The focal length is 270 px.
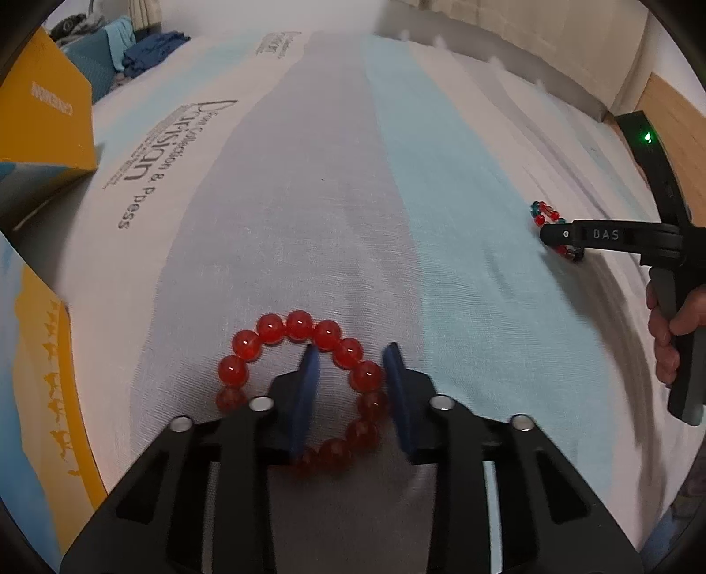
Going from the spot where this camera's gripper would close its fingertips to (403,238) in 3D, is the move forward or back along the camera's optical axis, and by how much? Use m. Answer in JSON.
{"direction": "forward", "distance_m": 0.031}

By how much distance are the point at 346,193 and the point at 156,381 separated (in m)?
0.161

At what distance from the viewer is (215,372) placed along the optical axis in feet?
0.340

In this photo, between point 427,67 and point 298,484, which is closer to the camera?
point 298,484

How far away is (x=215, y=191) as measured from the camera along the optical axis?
164 millimetres

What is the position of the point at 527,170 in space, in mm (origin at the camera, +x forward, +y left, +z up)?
(266, -225, 152)

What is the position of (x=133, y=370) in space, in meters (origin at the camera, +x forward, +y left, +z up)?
(0.096, 0.106, -0.039)

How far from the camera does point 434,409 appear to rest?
2.90 inches

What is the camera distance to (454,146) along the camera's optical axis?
0.835 ft

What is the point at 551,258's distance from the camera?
7.00 inches

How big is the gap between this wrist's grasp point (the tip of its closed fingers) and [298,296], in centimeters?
4.1

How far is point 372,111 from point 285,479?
0.348m

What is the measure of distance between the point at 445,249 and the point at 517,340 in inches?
2.81

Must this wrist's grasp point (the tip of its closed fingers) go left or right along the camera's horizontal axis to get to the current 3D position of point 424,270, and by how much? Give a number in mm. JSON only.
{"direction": "right", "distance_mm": 42}

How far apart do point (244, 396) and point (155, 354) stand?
5.1 centimetres

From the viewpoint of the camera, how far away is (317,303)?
131mm

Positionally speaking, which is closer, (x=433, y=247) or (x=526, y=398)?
(x=526, y=398)

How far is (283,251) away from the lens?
0.473 feet

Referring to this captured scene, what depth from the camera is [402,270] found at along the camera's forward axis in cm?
14.9

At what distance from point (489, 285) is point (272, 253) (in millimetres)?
128

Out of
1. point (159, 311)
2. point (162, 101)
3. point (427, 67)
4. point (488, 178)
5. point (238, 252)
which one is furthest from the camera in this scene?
point (427, 67)

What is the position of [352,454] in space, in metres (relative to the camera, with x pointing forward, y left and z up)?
(0.095, 0.000, -0.066)

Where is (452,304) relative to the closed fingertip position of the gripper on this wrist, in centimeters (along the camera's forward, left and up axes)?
(1.0, -5.6, 2.7)

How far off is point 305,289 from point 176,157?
188mm

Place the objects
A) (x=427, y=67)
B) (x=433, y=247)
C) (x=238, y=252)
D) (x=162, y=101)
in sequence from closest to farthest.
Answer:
(x=238, y=252), (x=433, y=247), (x=162, y=101), (x=427, y=67)

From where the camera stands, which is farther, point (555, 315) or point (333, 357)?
point (555, 315)

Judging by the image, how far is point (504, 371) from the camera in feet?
0.406
